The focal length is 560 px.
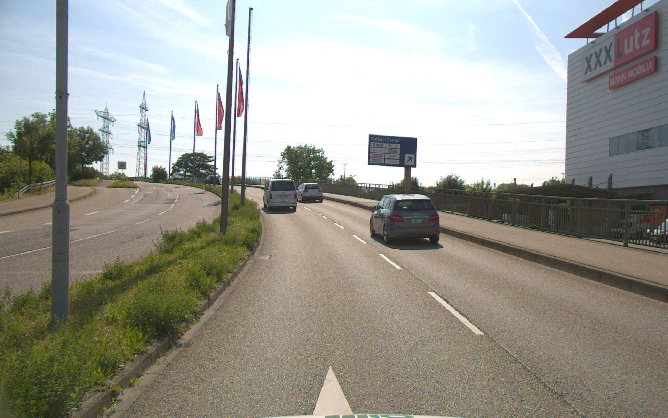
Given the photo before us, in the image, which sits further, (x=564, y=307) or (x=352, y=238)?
(x=352, y=238)

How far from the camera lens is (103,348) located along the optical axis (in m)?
3.88

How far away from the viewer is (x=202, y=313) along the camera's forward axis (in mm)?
7637

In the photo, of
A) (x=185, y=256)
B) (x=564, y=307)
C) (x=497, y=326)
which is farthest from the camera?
(x=185, y=256)

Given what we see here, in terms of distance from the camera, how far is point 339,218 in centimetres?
3035

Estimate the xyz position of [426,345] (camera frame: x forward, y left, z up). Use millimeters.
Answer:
(6140, -951, -1459)

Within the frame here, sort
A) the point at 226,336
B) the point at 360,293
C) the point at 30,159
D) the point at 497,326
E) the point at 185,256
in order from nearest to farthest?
the point at 226,336
the point at 497,326
the point at 360,293
the point at 185,256
the point at 30,159

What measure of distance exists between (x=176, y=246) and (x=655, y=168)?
69.6 metres

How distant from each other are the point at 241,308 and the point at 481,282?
189 inches

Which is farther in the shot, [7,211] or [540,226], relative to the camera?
[7,211]

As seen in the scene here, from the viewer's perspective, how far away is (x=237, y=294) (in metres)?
9.30

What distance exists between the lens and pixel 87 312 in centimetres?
613

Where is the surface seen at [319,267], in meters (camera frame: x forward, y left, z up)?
(12.63, 0.45, -1.33)

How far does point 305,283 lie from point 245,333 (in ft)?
12.1

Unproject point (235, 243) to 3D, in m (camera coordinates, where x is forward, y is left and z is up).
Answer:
(14.86, 2.75, -0.95)

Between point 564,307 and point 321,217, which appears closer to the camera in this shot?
point 564,307

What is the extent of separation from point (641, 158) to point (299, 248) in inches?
2649

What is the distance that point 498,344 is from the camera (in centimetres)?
621

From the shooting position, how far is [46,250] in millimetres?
14479

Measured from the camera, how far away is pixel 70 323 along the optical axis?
5620 mm

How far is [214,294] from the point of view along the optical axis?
8.60 metres

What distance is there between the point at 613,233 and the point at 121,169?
2600 inches

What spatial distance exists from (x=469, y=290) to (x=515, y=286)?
93 cm
